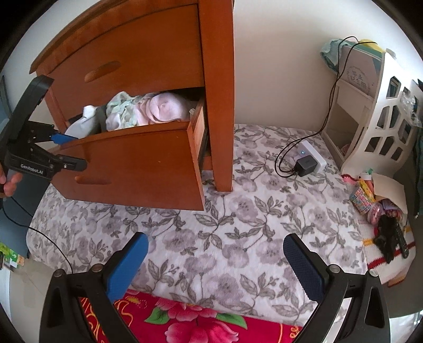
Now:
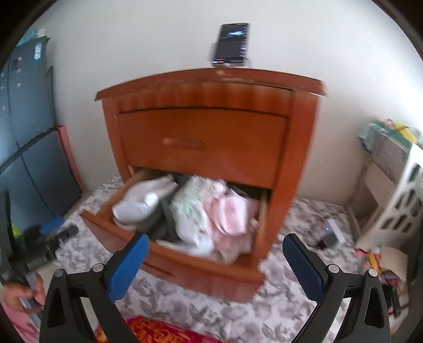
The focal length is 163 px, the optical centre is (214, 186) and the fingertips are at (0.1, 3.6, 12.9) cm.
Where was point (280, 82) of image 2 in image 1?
out of view
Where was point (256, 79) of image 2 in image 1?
out of view
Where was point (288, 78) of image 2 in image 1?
out of view
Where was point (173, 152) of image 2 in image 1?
[95, 84]
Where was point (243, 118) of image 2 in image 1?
[149, 21]
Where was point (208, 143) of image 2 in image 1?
[123, 59]
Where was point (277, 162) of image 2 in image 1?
[199, 54]
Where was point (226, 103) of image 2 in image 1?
[131, 16]
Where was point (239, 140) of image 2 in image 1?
[151, 42]
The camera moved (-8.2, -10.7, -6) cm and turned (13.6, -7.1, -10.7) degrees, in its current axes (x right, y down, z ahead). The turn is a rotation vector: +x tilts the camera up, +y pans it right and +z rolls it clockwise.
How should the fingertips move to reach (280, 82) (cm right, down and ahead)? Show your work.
In image 1: out of view, so can't triangulate
Estimated depth: about 18.2 cm
Right of the camera: about 9.4 cm
Down from the camera: about -14.7 cm
Offset = (right, down, depth) - fingertips = (9.4, -14.7, 18.2) - (0.1, 3.6, 12.9) = (9.3, -18.3, 5.3) cm
Would the fingertips close on that exact spot? no
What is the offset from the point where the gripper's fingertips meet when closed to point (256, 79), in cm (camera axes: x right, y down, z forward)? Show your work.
In image 1: out of view, so can't triangulate
Estimated depth: about 18.9 cm
Right of the camera: about 5.9 cm
Down from the camera: about -15.1 cm
Offset = (right, down, depth) - fingertips = (5.9, -15.1, 18.9) - (0.1, 3.6, 12.9) = (5.8, -18.7, 6.0) cm
Would the fingertips close on that exact spot? no
